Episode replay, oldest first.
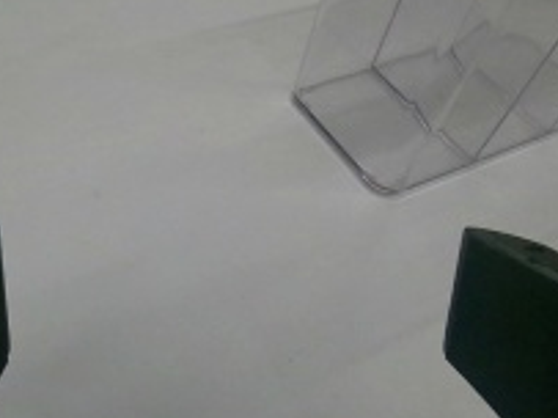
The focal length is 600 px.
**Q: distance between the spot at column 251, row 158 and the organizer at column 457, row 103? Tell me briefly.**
About 66 mm apart.

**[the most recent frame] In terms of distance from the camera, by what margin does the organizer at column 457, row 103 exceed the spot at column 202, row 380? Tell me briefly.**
Close to 33 mm.

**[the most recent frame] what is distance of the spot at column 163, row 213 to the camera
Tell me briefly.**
I'd say 184 mm.

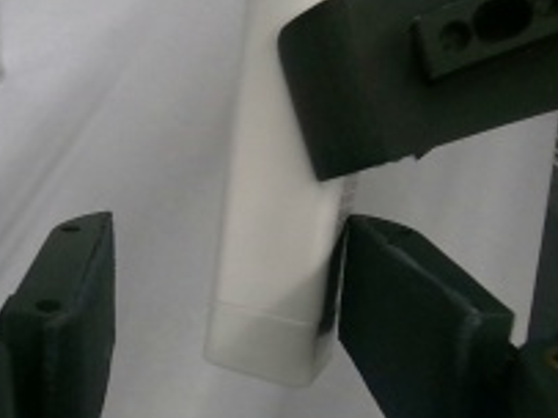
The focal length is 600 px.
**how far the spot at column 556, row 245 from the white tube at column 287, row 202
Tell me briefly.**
Around 288 mm, point to point.

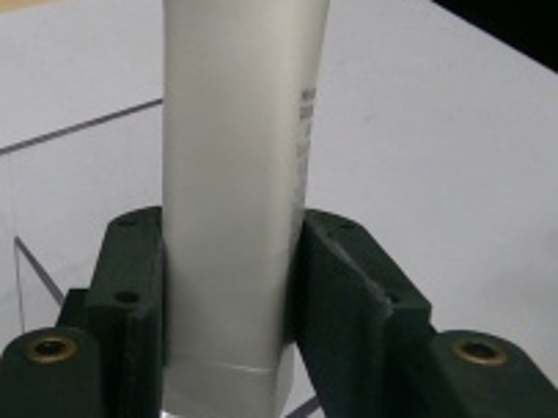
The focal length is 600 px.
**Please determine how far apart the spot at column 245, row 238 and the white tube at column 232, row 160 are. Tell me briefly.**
Straight line: 12 mm.

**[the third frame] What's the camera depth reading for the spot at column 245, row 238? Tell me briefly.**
Maybe 94 mm.

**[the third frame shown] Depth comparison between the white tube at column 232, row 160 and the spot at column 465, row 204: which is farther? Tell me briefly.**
I think the spot at column 465, row 204.

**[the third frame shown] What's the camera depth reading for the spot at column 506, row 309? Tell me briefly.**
It's 248 mm away.

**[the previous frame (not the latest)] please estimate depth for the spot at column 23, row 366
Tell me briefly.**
Its depth is about 69 mm.

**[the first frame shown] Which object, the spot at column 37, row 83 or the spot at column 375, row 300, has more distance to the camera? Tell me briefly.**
That's the spot at column 37, row 83.

